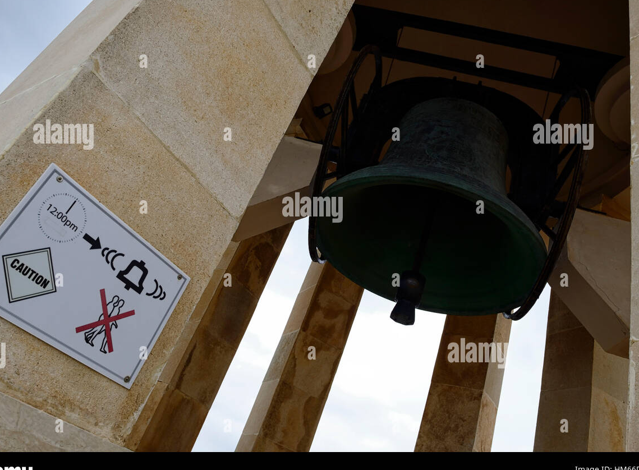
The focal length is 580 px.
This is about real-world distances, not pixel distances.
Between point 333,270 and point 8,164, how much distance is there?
7.50 m

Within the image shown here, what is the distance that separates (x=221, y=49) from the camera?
2.34m

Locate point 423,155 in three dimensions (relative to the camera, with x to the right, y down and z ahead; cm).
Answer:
(60, -45, 330)

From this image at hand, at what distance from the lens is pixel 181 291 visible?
2170mm

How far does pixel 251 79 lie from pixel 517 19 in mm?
5207

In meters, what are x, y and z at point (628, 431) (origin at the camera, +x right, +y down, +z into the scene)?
(0.93, 0.59, 1.74)

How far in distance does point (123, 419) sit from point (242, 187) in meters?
1.00

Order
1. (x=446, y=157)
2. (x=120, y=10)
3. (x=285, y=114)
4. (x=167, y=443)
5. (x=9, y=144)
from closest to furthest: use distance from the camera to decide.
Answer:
(x=9, y=144) → (x=120, y=10) → (x=285, y=114) → (x=446, y=157) → (x=167, y=443)

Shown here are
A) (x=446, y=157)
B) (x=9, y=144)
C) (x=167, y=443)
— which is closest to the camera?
(x=9, y=144)

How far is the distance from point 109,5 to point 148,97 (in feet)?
2.00

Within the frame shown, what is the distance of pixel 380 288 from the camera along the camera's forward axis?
3.72 m

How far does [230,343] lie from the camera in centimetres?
797

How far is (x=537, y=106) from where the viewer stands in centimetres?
707

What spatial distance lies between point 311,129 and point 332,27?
5274mm

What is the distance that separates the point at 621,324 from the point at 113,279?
4775 mm

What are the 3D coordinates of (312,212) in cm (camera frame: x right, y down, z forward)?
(-4, -14, 343)

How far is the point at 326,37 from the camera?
2.82m

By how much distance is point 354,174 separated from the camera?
10.2ft

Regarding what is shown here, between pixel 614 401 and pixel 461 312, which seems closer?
pixel 461 312

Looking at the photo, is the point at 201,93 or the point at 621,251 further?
the point at 621,251

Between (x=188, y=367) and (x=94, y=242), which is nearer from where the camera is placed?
(x=94, y=242)

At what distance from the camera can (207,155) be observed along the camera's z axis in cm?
226

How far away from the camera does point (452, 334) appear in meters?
8.18
